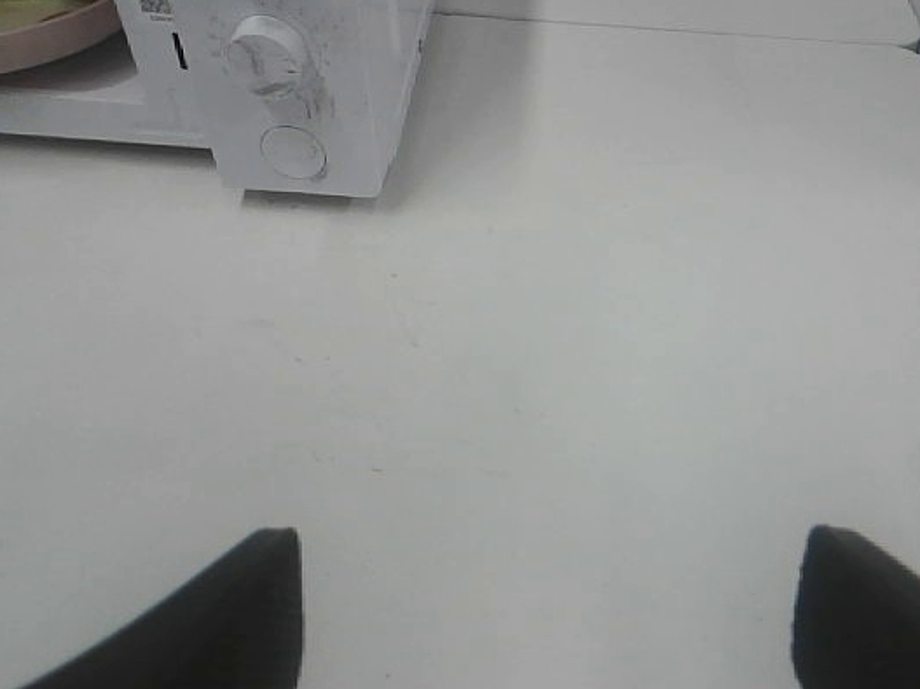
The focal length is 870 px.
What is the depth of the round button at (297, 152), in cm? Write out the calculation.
Real span: about 3.5 cm
Opposite edges: (262, 152), (325, 152)
Span in pixels = 325 - 262 = 63 px
Depth = focal length * real span / span in pixels = 870 * 3.5 / 63 = 48.3 cm
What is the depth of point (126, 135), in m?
0.531
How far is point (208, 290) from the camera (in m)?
0.486
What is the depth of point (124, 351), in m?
0.456
